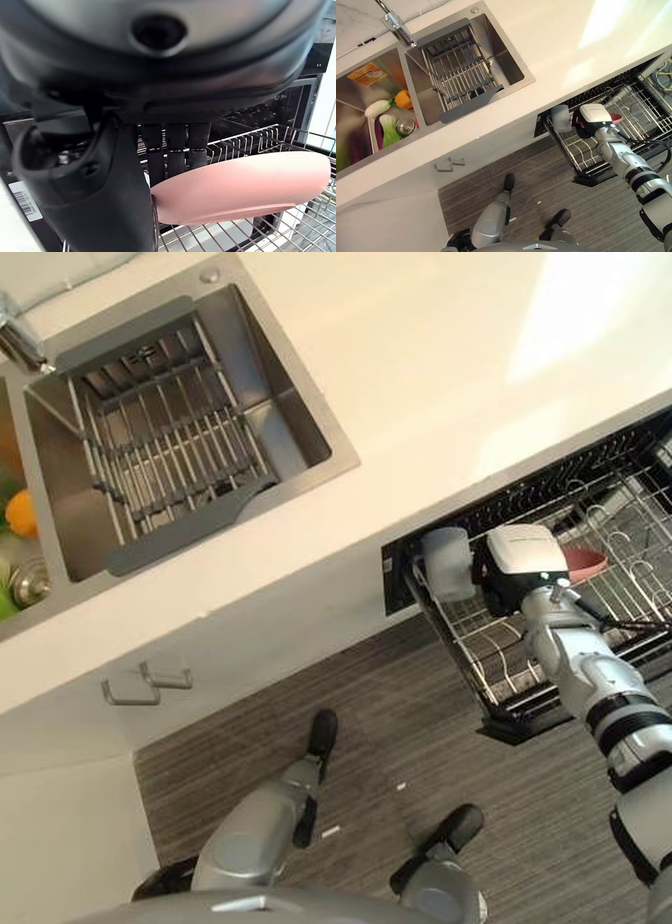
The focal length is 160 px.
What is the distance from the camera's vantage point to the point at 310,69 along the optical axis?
14.28 inches

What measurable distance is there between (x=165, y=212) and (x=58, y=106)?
0.098m

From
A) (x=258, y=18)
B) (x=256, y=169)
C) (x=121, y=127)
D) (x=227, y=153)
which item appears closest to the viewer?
(x=258, y=18)

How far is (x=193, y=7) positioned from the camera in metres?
0.040

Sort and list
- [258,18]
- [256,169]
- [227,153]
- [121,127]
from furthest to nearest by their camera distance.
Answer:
[227,153], [256,169], [121,127], [258,18]

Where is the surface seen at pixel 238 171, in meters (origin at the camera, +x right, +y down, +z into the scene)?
(0.044, 0.025, 0.098)

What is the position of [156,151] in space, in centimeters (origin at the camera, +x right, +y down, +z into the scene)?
(-0.9, 1.6, 12.5)

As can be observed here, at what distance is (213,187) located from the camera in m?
0.102

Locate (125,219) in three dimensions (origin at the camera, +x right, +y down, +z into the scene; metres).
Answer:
(-0.018, 0.037, 0.066)

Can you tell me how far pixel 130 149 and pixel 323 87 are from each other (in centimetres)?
56.0

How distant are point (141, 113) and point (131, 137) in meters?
0.013

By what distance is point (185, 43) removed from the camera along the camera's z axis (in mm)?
46

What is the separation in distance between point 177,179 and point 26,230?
250 mm

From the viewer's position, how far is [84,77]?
1.90 inches

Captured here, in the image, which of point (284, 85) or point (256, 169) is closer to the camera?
point (284, 85)

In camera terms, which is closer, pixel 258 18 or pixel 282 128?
pixel 258 18

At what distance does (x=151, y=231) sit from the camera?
0.284 ft

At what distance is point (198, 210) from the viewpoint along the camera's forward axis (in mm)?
110

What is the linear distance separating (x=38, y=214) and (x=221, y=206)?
0.246 meters

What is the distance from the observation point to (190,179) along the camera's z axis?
105 mm

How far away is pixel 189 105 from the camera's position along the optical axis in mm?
62

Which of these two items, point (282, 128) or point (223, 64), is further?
point (282, 128)
